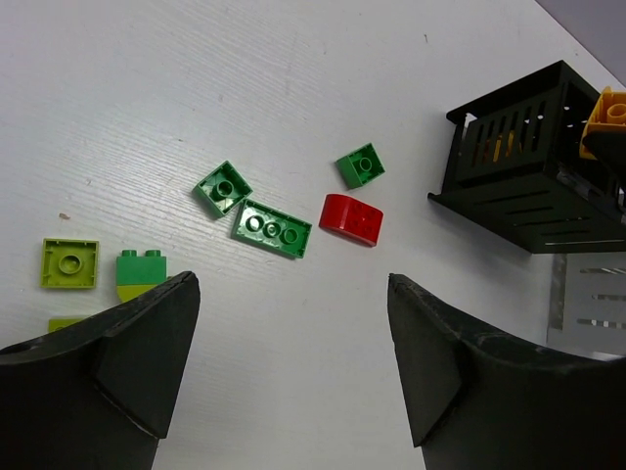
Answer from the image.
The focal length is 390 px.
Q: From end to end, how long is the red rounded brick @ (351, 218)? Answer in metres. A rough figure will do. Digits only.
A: 0.06
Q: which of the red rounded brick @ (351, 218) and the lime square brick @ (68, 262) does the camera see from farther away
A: red rounded brick
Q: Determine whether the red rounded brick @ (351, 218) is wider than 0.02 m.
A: Yes
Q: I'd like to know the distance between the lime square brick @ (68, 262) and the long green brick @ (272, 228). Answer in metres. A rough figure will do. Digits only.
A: 0.15
